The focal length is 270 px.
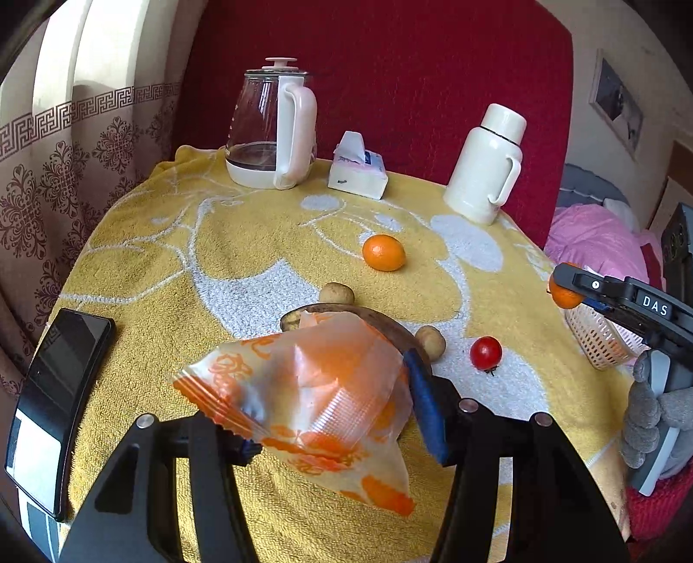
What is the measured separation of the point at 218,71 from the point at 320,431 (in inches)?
42.79

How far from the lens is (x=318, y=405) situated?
2.68 inches

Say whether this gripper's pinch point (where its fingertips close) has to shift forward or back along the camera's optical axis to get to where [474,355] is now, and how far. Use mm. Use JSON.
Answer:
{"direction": "forward", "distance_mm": 72}

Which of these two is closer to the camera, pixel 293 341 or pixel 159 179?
pixel 293 341

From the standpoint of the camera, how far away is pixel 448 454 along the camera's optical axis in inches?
2.44

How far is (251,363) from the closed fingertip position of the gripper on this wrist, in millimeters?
65

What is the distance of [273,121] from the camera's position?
313 mm

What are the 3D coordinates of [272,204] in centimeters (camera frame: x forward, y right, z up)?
(32.9, -9.3, 10.6)

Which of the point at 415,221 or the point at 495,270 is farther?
the point at 415,221

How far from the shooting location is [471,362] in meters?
0.21

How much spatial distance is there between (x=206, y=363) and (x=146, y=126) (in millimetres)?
834

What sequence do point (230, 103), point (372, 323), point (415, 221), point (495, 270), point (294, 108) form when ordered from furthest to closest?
point (230, 103) → point (415, 221) → point (495, 270) → point (294, 108) → point (372, 323)

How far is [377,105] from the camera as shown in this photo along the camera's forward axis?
2.564 ft

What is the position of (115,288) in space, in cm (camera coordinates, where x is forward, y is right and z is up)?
(17.7, -20.8, -0.2)

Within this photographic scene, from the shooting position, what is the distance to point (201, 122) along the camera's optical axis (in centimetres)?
74.4

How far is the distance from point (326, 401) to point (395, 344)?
0.394 feet

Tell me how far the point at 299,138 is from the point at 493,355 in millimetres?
314

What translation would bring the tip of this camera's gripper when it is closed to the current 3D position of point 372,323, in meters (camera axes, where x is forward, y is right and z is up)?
(0.059, 0.021, 0.008)

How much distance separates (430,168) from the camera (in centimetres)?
91.6

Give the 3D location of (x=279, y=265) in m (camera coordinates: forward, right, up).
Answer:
(0.252, -0.062, 0.020)

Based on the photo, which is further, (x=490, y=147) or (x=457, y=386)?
(x=490, y=147)

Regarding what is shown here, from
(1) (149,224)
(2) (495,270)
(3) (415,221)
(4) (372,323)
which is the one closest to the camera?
(4) (372,323)

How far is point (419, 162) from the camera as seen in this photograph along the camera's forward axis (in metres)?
0.90

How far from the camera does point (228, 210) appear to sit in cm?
29.4

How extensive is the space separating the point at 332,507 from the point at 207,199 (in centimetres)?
34.1

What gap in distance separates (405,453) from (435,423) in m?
0.10

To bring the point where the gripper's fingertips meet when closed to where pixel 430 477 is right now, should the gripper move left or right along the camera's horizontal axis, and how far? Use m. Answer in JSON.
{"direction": "right", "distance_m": 0.055}
